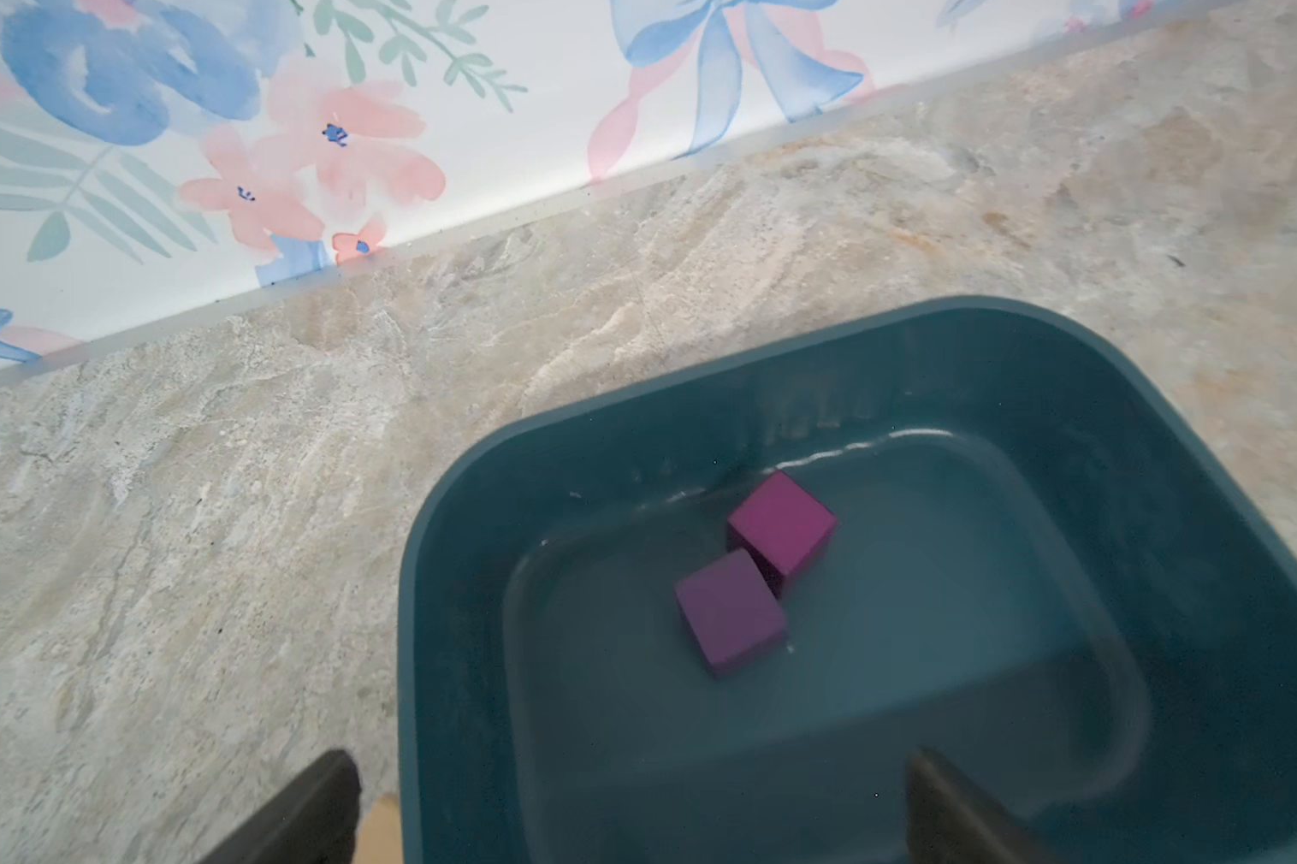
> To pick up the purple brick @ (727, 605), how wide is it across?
approx. 3.0 cm
